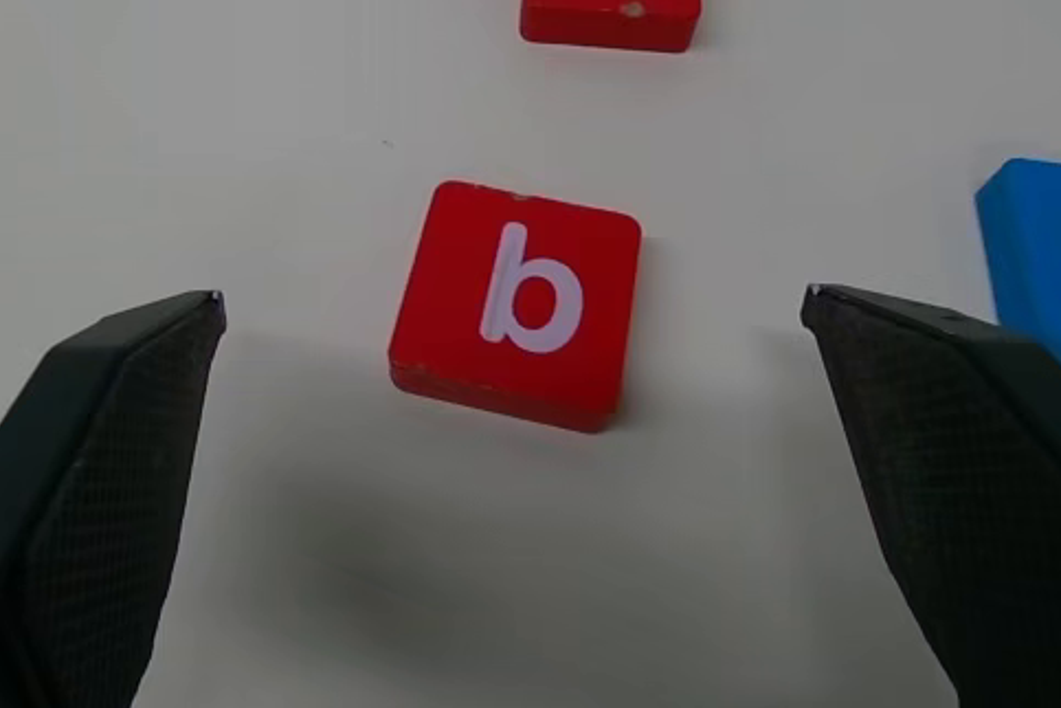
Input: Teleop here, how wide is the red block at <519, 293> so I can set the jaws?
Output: around 1.2 in
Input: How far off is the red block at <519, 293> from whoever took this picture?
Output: around 4.6 in
